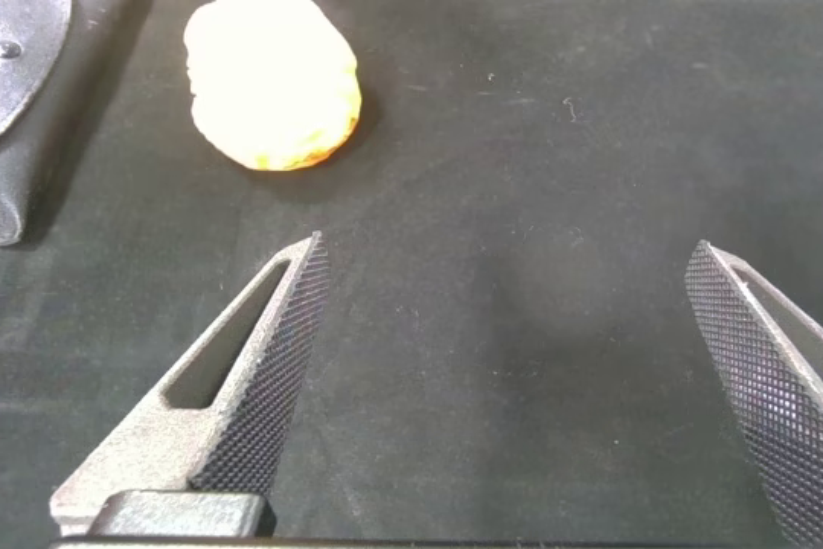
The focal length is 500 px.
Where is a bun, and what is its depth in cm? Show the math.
Position in the image: (276, 84)
Edges: (191, 91), (355, 76)
Span in pixels = sqrt((355 - 191)**2 + (91 - 76)**2) = 165 px
Physical span ~ 7.0 cm
Depth = focal length * physical span / span in pixels = 500 * 7.0 / 165 = 21.2 cm
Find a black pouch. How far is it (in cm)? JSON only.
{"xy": [23, 105], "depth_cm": 22.2}
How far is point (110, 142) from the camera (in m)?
0.24
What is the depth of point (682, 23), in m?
0.26
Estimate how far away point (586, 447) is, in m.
0.18
